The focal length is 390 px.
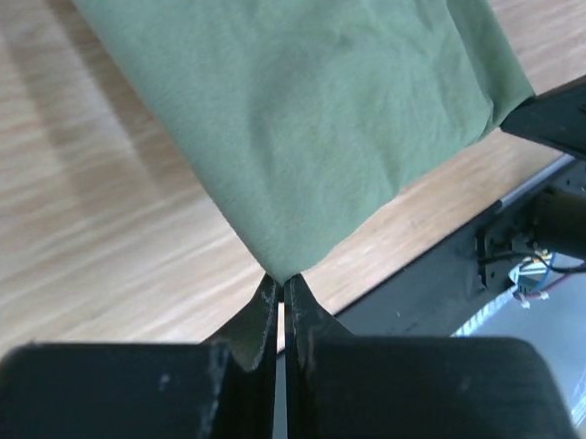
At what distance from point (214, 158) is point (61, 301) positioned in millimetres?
102

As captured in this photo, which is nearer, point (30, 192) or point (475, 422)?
point (475, 422)

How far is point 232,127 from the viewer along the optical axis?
0.570 ft

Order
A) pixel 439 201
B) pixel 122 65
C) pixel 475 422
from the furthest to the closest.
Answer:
pixel 439 201 → pixel 122 65 → pixel 475 422

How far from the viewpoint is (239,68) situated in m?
0.18

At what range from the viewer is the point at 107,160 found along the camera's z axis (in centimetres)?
18.0

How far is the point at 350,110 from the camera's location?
7.85 inches

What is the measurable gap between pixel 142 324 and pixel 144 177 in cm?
7.9

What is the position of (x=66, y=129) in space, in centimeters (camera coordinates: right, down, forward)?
(-9.8, -3.9, 16.8)

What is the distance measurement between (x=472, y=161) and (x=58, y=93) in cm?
30.5

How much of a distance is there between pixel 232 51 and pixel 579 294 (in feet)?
1.99

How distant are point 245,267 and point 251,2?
0.14 m

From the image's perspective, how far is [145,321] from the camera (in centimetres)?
20.8

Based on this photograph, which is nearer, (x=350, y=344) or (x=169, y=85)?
(x=350, y=344)

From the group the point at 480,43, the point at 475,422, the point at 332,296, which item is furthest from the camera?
the point at 332,296

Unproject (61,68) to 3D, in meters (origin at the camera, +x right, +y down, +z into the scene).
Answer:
(-0.096, -0.063, 0.162)

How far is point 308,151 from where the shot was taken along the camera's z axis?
0.609 ft

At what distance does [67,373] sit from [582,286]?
0.68m

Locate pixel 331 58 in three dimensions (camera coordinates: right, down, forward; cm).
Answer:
(1.9, -8.1, 19.9)

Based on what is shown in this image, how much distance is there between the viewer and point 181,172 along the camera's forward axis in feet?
0.66

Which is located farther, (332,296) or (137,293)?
(332,296)

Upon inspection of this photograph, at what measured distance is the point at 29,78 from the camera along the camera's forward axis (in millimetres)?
157

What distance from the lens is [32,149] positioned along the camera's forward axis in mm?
163
